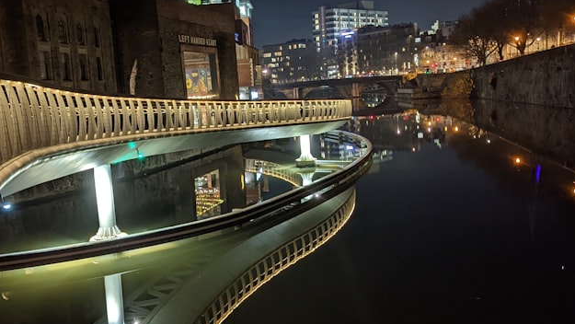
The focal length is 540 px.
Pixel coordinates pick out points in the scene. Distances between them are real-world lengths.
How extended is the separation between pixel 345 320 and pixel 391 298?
1.37 metres

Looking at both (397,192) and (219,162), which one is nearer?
(397,192)

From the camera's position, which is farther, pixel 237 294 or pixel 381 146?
pixel 381 146

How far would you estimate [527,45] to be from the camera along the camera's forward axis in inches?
2956

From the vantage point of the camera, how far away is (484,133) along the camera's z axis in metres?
38.2

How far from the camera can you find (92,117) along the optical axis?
12.7 m

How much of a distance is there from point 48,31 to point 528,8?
178 ft

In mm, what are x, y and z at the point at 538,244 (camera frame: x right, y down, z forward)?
(6073, 2008, 13549)

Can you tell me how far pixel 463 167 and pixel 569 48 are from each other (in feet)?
70.4

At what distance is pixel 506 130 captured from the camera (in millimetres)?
38715

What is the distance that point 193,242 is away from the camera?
45.2 feet

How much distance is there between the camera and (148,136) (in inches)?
594

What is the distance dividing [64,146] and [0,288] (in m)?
3.66

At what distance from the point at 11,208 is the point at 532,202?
60.7 feet

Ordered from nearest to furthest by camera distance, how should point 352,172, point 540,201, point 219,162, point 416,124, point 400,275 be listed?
point 400,275, point 540,201, point 352,172, point 219,162, point 416,124

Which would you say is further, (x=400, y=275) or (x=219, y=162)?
(x=219, y=162)

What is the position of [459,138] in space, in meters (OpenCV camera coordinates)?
(11.28, -1.52, 36.63)

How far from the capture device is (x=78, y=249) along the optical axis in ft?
40.8

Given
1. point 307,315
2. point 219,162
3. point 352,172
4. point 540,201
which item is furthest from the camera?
point 219,162

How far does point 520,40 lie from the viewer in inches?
2612

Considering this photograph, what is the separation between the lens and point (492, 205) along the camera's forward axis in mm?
17945

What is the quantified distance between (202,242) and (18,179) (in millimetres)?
5097

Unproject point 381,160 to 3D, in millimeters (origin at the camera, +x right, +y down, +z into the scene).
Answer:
(4932, -58, 29139)
